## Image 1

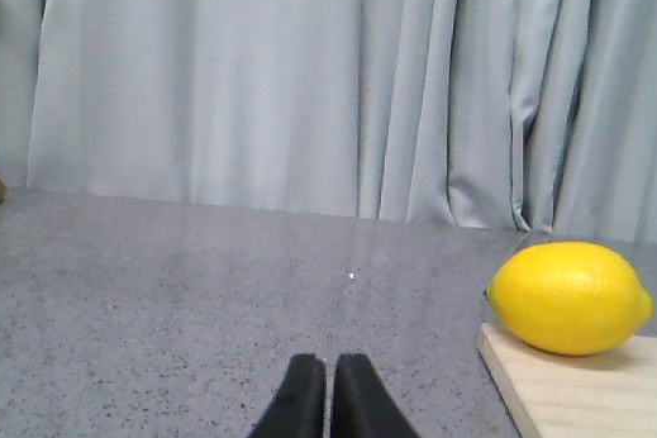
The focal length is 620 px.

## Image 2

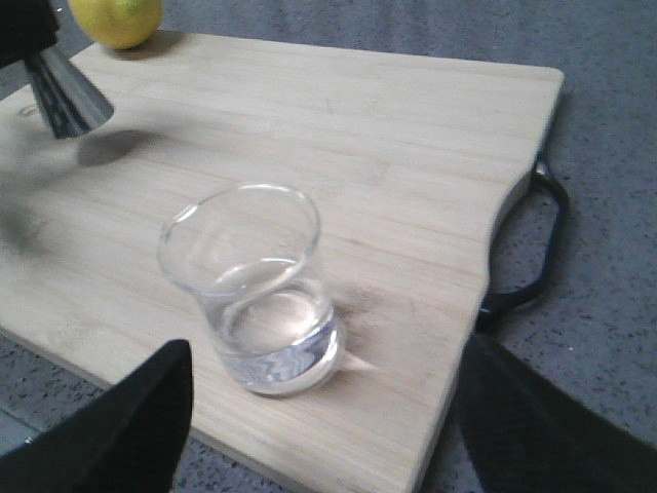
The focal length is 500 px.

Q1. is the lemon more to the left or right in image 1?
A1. Right

